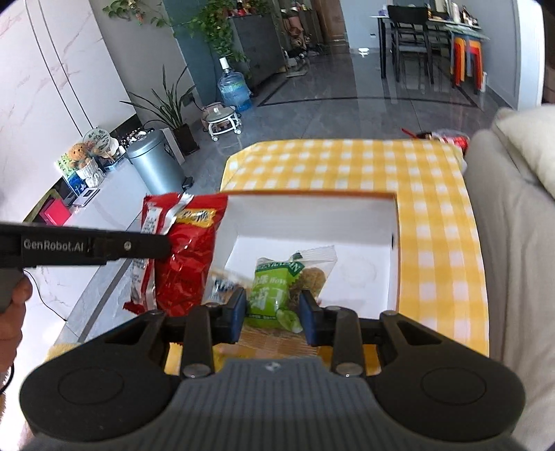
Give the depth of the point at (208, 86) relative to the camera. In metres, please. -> 2.26 m.
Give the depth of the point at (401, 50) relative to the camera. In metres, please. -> 1.91 m.
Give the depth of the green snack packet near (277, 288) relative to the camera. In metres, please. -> 0.14 m.
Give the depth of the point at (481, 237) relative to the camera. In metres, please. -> 0.54 m.
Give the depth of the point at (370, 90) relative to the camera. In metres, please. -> 2.05 m.
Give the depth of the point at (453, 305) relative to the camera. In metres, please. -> 0.30 m.
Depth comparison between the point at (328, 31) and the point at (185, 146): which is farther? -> The point at (328, 31).
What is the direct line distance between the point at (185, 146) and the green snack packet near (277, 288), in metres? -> 1.95 m.
